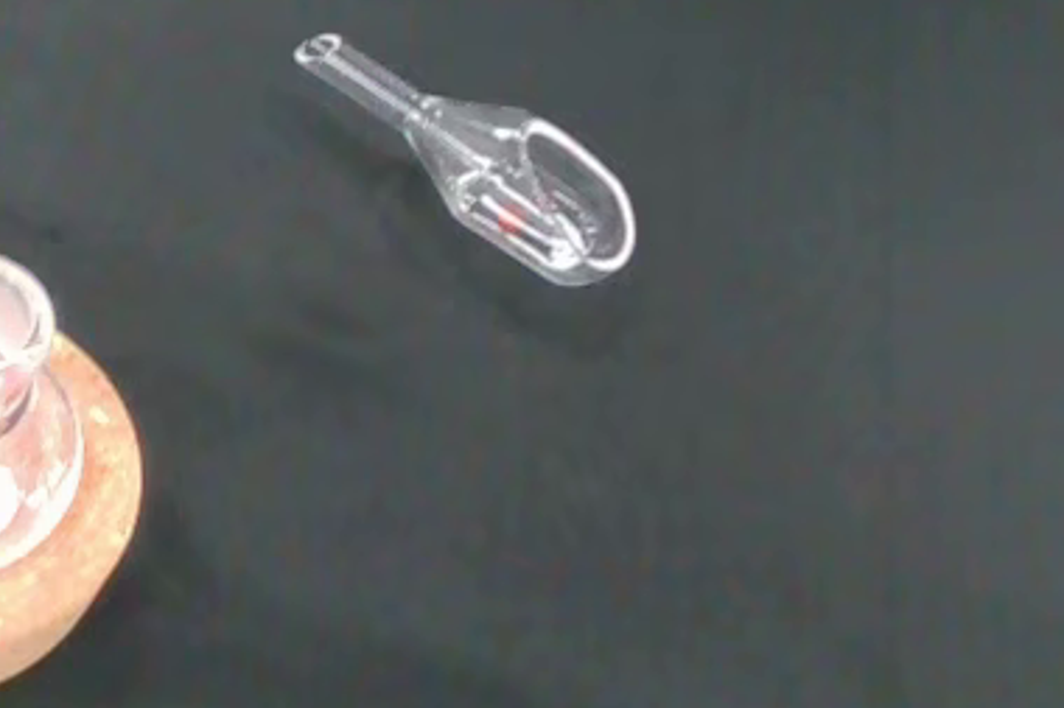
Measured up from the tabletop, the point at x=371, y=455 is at 0 millimeters.
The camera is 356 millimeters above the tabletop.
